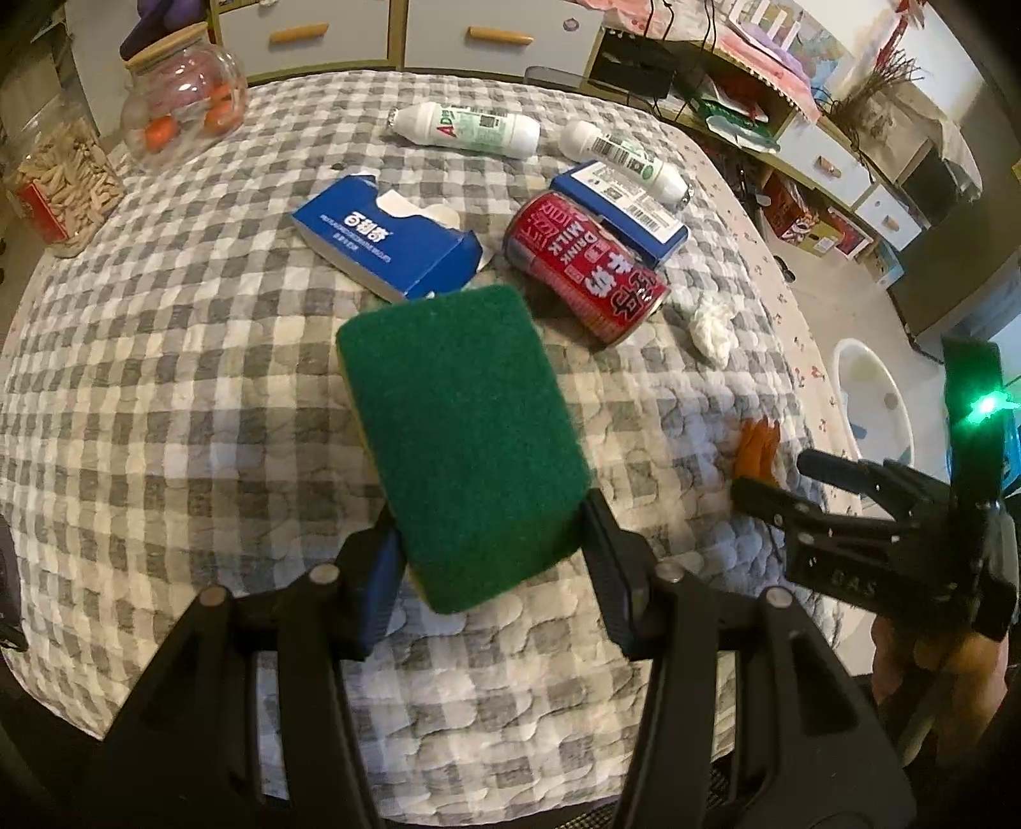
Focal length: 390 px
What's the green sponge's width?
Approx. 54 millimetres

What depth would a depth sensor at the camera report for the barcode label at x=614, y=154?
Approx. 250 millimetres

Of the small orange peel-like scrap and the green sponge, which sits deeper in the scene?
The small orange peel-like scrap

